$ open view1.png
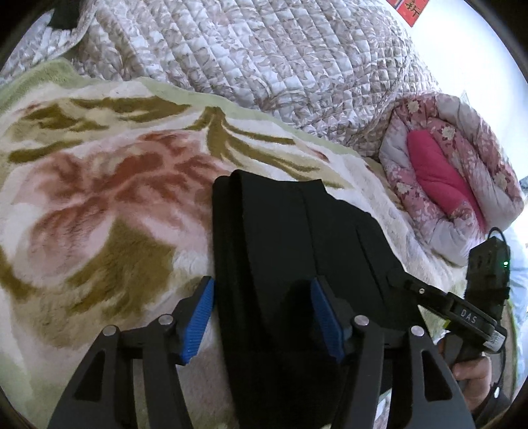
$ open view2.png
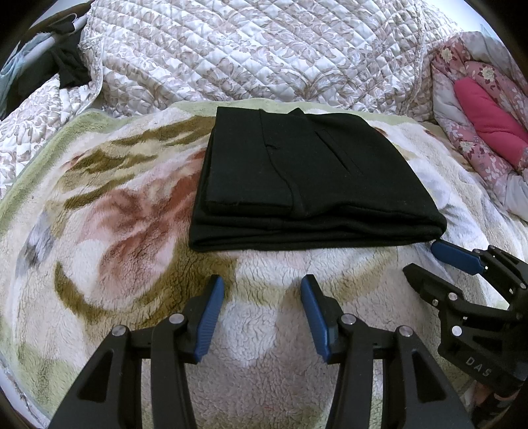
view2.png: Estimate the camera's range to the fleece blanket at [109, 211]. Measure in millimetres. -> 163
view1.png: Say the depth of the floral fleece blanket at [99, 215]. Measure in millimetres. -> 113
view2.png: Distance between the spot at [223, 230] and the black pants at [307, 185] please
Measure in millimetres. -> 62
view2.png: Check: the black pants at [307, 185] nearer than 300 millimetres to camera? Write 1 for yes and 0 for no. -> 1
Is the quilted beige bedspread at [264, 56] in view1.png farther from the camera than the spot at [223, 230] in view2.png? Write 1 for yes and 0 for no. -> 1
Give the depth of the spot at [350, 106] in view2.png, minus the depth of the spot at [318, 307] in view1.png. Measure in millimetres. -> 275
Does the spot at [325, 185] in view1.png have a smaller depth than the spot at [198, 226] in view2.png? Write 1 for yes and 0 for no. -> 0
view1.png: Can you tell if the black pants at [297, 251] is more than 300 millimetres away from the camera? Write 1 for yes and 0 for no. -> 0
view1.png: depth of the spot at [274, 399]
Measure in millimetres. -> 75
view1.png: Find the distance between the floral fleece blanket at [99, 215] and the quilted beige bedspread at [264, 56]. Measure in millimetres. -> 413
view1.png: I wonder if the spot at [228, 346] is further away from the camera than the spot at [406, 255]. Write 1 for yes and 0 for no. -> 0
